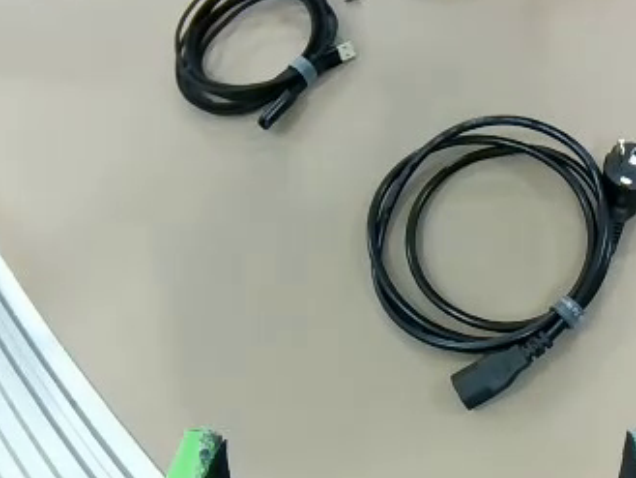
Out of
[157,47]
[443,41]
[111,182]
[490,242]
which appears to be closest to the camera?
[490,242]

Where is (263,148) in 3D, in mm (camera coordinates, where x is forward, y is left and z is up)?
(514, 41, 67)

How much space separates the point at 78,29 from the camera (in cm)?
64.2

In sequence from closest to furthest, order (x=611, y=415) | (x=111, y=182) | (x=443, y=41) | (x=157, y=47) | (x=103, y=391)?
1. (x=611, y=415)
2. (x=103, y=391)
3. (x=443, y=41)
4. (x=111, y=182)
5. (x=157, y=47)

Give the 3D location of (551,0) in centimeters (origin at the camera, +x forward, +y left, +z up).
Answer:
(49.7, -17.7, 18.6)

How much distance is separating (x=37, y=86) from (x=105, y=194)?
0.563 feet

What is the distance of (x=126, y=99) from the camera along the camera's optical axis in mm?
580

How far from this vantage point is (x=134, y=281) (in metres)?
0.502

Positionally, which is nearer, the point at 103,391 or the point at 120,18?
the point at 103,391

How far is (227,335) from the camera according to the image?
0.462 metres

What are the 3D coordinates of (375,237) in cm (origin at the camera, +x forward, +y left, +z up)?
(44.6, -3.7, 0.1)

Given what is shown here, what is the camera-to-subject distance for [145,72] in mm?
587

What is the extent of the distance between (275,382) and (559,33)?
323mm

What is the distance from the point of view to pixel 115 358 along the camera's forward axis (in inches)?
18.92

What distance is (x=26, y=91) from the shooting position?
24.82 inches

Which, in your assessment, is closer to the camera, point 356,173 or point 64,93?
point 356,173

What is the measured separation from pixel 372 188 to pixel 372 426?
0.161 metres

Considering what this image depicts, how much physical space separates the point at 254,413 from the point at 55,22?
1.523ft

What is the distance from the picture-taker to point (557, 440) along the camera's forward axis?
0.373 metres

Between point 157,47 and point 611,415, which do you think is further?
point 157,47

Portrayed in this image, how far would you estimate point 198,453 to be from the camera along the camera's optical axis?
4.96 inches

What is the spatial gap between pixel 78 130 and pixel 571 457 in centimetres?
47.0

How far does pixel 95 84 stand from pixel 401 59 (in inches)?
10.95
